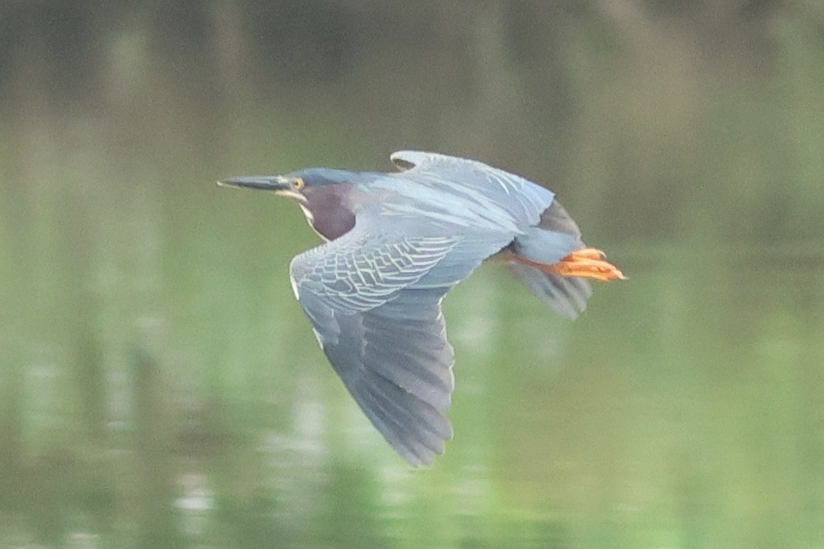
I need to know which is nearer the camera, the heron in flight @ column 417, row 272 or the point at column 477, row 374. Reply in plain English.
It looks like the heron in flight @ column 417, row 272 is nearer.

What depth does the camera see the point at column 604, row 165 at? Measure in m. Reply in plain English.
About 2.43 meters.

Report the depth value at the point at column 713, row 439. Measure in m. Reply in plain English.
2.11 meters.

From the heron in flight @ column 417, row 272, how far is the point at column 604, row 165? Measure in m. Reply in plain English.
Estimated: 0.78 meters.

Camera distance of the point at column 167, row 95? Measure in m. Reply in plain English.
It's 2.53 meters away.

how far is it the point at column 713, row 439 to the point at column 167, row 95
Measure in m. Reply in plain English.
Best guess: 0.94 meters.

